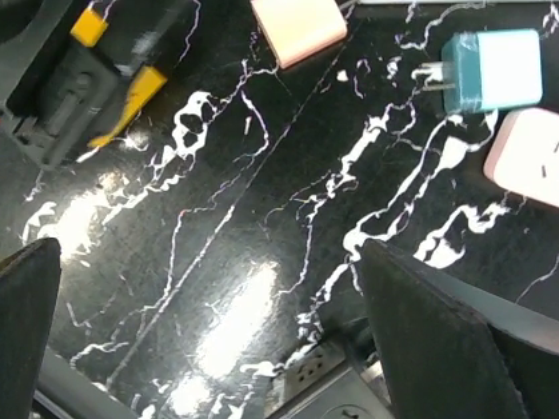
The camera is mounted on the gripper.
L/R of the tan cube plug near x=299, y=18 w.r.t. gripper = right
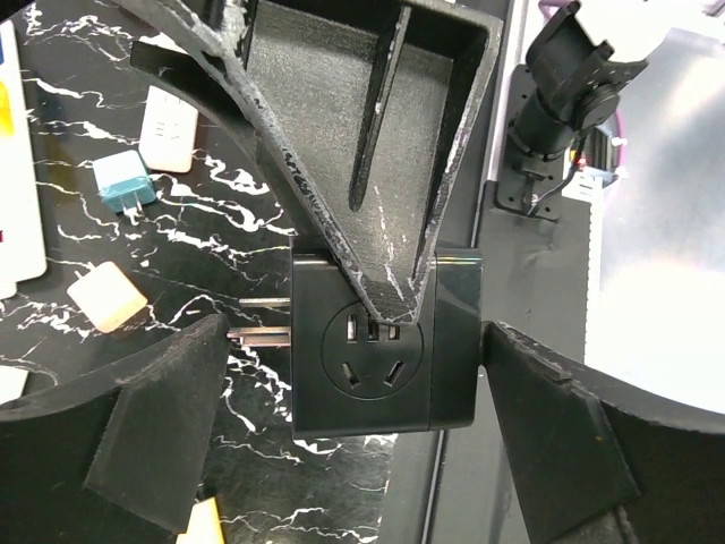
L/R of the tan cube plug near x=104, y=294 w.r.t. gripper = left
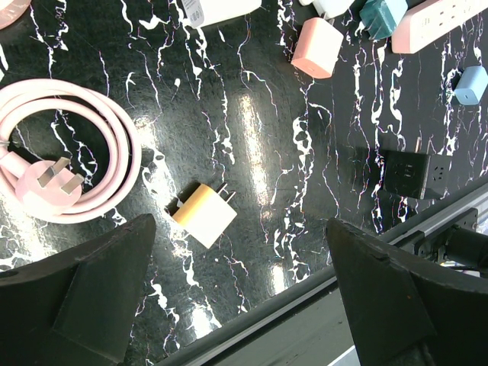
L/R of the tan cube plug near x=206, y=215 w.r.t. gripper = left
